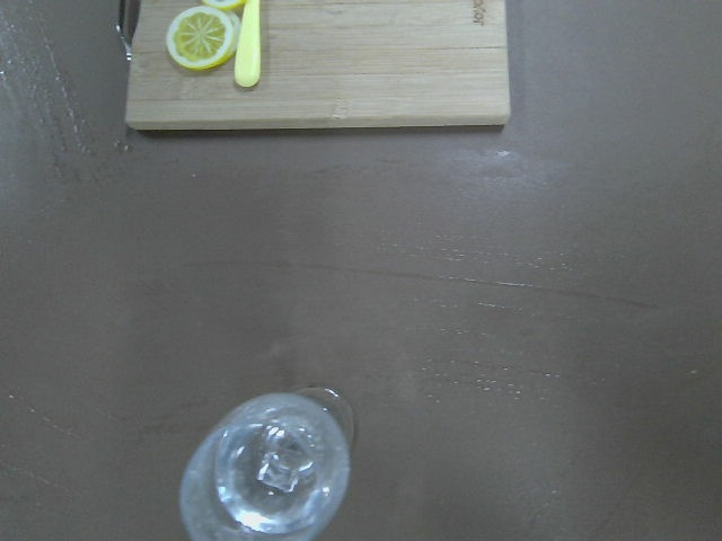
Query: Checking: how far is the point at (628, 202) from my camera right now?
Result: 43.8 cm
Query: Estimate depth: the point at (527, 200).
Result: 44.1 cm
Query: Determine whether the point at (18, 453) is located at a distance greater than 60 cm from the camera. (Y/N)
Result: N
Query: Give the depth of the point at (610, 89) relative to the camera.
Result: 45.5 cm
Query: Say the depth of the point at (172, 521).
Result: 40.9 cm
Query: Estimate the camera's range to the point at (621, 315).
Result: 42.3 cm
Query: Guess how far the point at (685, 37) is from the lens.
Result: 46.1 cm
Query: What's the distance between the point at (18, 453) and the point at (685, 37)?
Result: 66.9 cm
